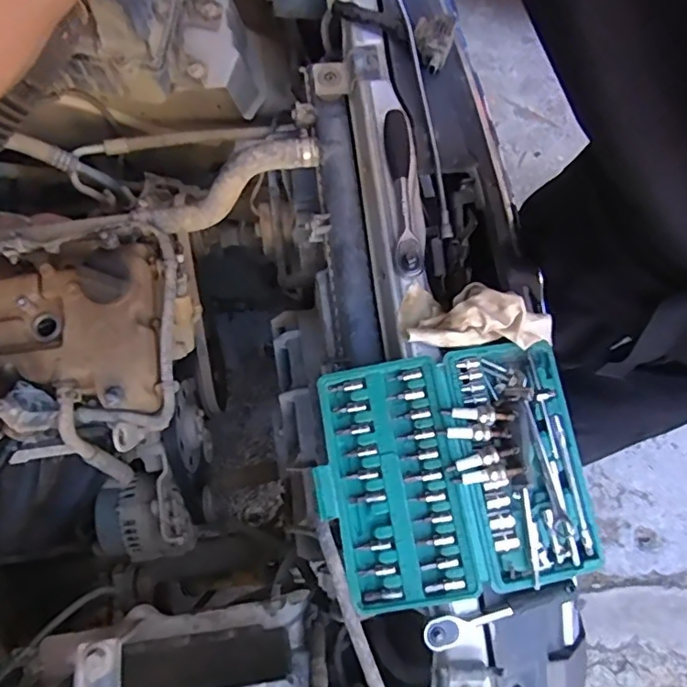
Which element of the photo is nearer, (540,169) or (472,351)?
(472,351)

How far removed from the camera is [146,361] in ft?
2.160

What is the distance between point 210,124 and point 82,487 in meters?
0.621

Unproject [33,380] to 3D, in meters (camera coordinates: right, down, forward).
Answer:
(-0.354, 0.042, 0.636)

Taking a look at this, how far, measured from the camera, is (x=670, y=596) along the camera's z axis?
58.44 inches

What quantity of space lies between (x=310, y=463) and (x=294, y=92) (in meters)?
0.700

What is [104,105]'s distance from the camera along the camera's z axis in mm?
912

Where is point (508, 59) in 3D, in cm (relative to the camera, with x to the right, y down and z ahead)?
(62.8, -107.7, 211.6)

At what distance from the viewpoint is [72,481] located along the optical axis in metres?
0.719

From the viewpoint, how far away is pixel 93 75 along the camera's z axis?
770 mm

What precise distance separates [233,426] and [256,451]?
9.4 cm

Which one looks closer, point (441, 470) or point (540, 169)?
point (441, 470)

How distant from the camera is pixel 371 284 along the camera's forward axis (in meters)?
0.646

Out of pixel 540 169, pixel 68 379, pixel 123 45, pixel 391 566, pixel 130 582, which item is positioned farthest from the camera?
pixel 540 169

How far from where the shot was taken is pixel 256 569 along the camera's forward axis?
3.493 feet

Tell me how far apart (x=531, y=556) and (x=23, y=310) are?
2.047 feet

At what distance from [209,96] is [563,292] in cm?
66.7

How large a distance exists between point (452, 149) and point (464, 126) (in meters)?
0.040

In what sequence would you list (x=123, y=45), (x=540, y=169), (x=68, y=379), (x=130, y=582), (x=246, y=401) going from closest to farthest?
(x=68, y=379) < (x=123, y=45) < (x=130, y=582) < (x=246, y=401) < (x=540, y=169)

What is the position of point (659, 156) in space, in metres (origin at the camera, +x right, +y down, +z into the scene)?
(0.206, -0.123, 0.364)

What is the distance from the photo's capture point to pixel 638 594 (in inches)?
58.57

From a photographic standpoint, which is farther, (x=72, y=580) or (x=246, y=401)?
(x=246, y=401)

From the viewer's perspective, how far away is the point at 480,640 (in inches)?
21.01
